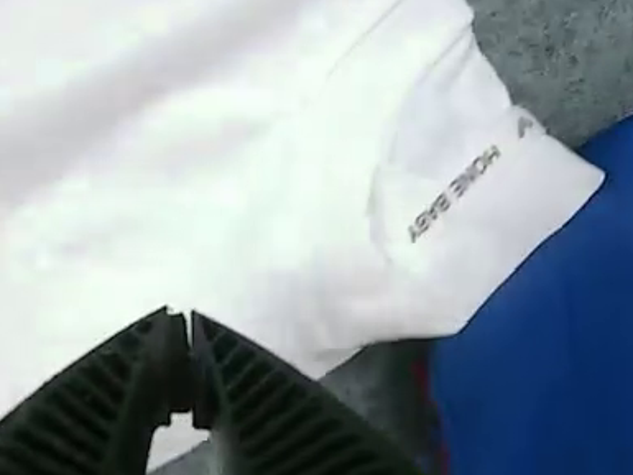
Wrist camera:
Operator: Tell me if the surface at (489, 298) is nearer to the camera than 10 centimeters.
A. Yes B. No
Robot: B
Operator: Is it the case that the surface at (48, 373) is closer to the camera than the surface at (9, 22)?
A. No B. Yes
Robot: A
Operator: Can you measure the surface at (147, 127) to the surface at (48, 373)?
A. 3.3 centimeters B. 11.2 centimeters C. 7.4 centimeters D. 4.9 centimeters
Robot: C
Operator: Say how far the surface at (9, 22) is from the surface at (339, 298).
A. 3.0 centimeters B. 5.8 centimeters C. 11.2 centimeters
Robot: C
